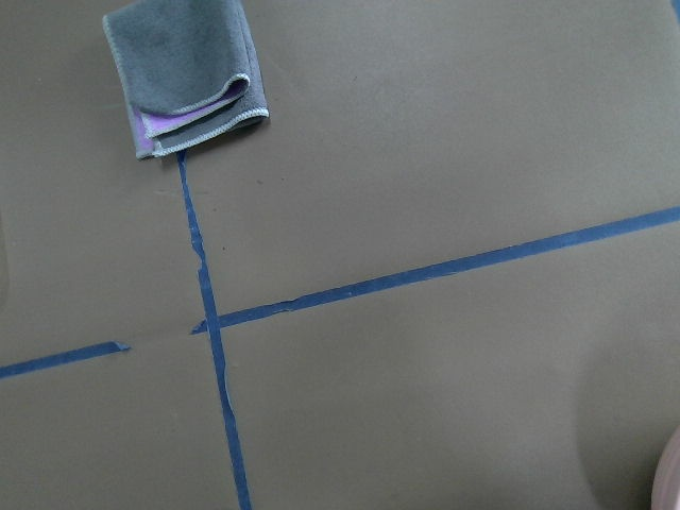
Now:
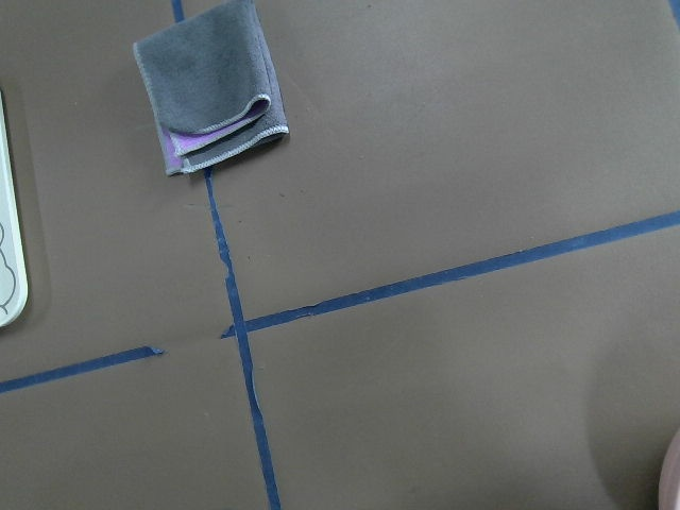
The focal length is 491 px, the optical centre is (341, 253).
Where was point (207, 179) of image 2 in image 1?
[180, 163]
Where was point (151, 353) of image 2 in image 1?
[116, 349]
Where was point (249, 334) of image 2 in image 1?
[222, 330]
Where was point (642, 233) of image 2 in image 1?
[636, 229]
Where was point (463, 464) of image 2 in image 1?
[447, 470]
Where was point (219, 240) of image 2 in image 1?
[192, 229]
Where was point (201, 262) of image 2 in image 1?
[172, 253]
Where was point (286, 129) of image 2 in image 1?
[266, 112]
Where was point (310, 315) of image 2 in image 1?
[288, 310]
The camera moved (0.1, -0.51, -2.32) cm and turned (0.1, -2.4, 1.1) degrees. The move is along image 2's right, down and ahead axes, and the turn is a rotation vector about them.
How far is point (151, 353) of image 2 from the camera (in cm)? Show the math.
In image 1: (116, 349)
Lens distortion: small
Without the rotation = (116, 349) rotated by (-0.1, 2.4, -1.1) degrees = (142, 352)
Parallax in x = 142 - 151 = -9 px, too small to triangulate
Depth ≈ 43.6 cm
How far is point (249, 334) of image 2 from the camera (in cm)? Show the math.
In image 1: (222, 330)
Lens distortion: small
Without the rotation = (222, 330) rotated by (-0.1, 2.4, -1.1) degrees = (245, 332)
Parallax in x = 245 - 249 = -4 px, too small to triangulate
Depth ≈ 41.9 cm
